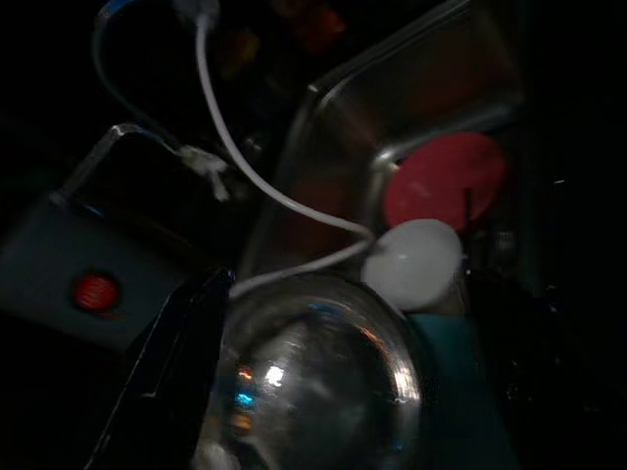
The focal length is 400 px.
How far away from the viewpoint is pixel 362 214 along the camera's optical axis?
0.713 m

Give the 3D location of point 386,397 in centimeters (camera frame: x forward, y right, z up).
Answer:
(24.4, 4.5, -10.2)

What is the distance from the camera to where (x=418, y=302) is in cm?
52.9

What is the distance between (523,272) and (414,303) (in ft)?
0.780

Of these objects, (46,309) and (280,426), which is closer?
(280,426)

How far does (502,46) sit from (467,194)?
21.3cm

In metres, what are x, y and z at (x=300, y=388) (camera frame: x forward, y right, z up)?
(0.274, -0.009, -0.108)

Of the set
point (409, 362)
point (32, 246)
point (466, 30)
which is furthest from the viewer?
point (466, 30)

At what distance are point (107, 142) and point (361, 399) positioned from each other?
0.323m

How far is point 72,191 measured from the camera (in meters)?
0.394

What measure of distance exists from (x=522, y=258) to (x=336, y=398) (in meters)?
0.182

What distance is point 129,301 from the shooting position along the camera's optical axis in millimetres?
409

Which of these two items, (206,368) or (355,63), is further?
(355,63)

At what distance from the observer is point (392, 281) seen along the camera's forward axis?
585 mm

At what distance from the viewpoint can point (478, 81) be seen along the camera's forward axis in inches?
24.13

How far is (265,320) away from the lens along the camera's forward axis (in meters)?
0.301

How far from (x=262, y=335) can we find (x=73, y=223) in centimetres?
23.1

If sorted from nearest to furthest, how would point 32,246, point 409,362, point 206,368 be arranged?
point 206,368 → point 409,362 → point 32,246

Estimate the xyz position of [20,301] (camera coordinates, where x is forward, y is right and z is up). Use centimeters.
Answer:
(36.1, -26.8, -6.3)

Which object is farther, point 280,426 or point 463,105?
point 463,105

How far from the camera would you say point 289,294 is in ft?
0.973

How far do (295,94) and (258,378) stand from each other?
58.4 cm

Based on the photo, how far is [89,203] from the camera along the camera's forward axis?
0.415m
